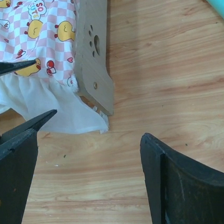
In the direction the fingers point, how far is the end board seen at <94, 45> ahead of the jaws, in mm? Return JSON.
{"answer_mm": 248}
